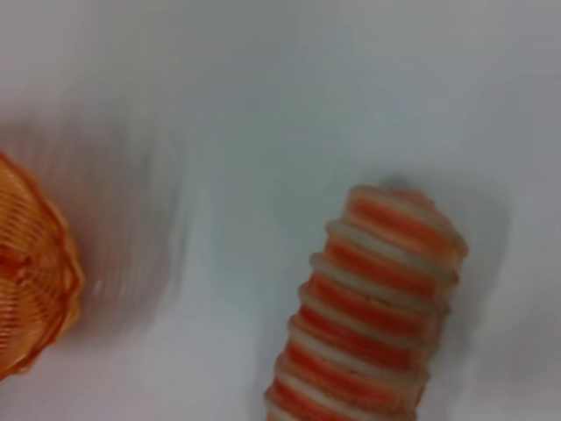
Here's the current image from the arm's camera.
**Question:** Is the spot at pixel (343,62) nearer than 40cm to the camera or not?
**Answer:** Yes

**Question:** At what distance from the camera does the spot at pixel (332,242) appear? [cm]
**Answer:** 22.2cm

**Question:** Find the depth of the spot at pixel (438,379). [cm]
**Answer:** 23.6cm

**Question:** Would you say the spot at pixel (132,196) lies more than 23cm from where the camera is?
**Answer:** Yes

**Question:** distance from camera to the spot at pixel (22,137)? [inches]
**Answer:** 13.1in

